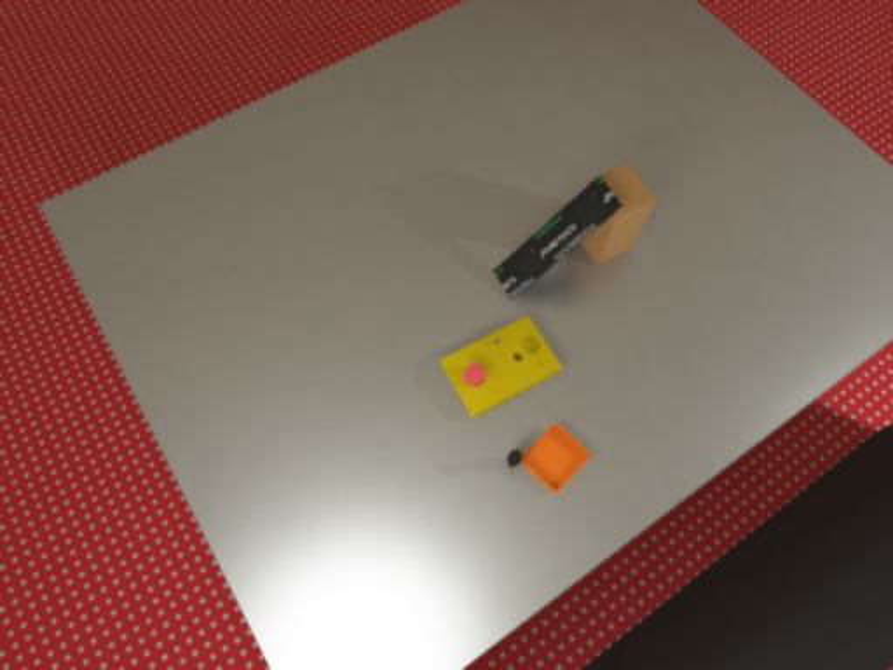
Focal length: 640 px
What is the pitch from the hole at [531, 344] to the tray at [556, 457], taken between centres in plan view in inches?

7.3

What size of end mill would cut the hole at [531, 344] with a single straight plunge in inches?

1.2

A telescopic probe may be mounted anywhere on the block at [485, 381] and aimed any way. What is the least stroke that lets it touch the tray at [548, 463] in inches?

2.8

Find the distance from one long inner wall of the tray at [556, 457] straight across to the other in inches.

2.7

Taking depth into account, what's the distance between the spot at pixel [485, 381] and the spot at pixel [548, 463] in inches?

6.2

